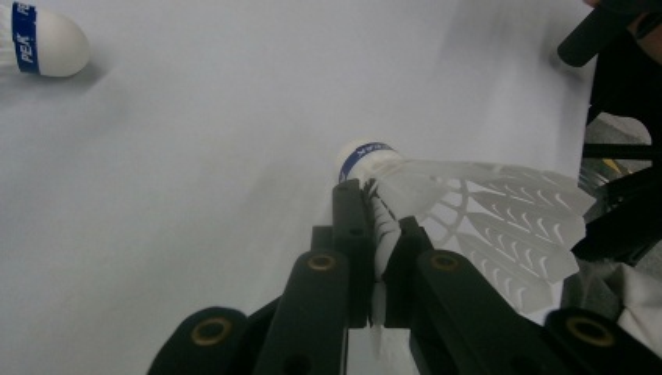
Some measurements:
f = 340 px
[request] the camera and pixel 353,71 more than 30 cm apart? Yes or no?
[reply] no
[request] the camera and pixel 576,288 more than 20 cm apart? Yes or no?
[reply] yes
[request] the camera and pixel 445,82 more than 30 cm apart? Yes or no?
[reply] no
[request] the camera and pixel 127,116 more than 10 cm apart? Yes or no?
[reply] yes
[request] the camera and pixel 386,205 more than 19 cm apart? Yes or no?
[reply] no
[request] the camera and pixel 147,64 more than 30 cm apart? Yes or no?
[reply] no
